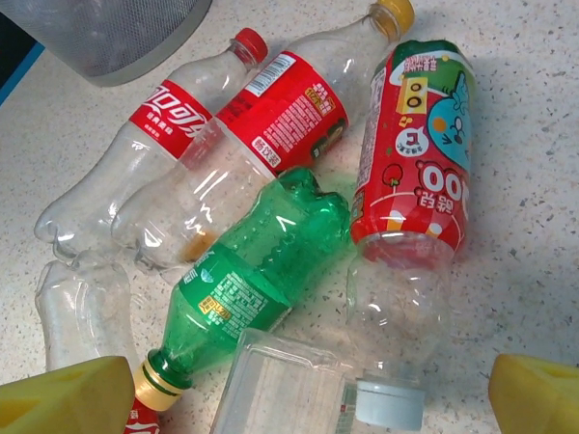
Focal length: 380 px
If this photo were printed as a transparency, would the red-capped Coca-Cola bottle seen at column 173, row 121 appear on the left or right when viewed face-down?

right

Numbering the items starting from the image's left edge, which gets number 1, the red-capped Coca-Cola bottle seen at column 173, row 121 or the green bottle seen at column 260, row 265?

the red-capped Coca-Cola bottle

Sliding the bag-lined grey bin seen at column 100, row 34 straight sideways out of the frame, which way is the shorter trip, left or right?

left

